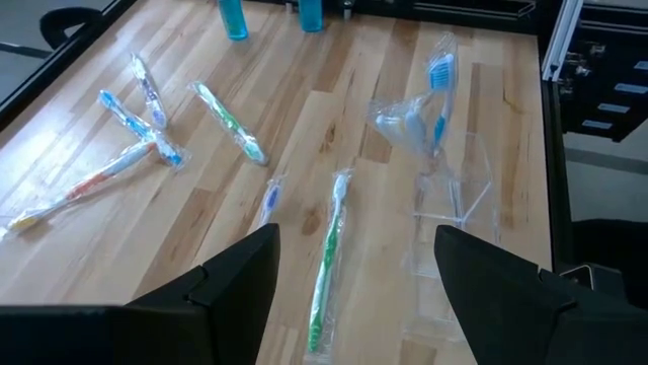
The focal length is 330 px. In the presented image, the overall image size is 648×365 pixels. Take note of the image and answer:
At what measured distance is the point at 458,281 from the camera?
9.0 cm

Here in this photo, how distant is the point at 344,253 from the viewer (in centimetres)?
35.0

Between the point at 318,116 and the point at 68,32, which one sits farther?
the point at 68,32

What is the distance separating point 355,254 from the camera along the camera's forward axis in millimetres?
348

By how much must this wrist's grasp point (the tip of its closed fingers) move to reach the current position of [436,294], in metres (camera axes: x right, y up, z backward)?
(0.099, -0.089, -0.214)

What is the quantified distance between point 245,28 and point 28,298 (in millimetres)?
468

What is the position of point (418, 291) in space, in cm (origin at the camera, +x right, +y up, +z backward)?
(9.2, -10.6, -32.6)

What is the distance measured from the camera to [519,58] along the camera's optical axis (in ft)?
1.641

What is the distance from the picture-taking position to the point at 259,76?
0.505 m

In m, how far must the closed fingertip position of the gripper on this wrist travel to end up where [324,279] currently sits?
0.233

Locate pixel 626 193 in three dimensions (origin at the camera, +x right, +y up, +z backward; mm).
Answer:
(1186, -31, -1282)

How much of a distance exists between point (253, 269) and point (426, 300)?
0.284m

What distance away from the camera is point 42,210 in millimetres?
384

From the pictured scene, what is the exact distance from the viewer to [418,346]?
0.300 metres

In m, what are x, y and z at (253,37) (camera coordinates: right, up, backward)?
(-0.125, 0.254, -0.559)

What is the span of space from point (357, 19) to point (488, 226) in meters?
0.417

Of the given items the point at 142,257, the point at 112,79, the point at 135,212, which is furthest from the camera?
the point at 112,79

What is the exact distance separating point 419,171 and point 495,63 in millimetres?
244

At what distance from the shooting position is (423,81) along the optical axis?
19.03 inches

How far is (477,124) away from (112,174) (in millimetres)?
477

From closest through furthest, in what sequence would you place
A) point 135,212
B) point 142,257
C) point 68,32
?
point 142,257 → point 135,212 → point 68,32

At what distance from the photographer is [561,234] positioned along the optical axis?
0.349m

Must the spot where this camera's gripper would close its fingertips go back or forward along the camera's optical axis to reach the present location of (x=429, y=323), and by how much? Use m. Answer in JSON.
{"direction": "forward", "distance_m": 0.200}

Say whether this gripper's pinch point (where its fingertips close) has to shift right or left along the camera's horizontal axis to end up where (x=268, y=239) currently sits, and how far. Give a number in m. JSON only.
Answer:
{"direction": "left", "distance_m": 0.026}

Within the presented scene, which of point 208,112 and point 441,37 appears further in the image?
point 441,37

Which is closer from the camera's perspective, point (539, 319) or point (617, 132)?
point (539, 319)

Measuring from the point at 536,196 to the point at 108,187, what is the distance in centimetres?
51.6
